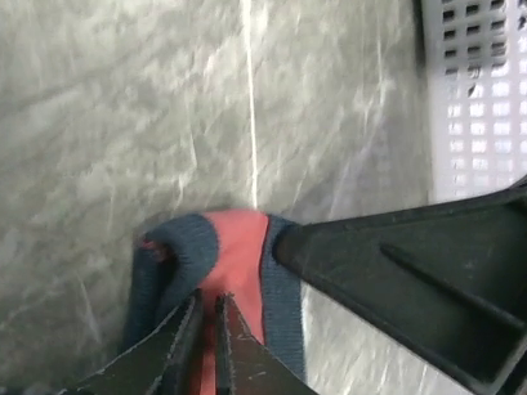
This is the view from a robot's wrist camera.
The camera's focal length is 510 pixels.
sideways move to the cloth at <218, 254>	Right: 0.1 inches.
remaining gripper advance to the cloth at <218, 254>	0.6 inches.
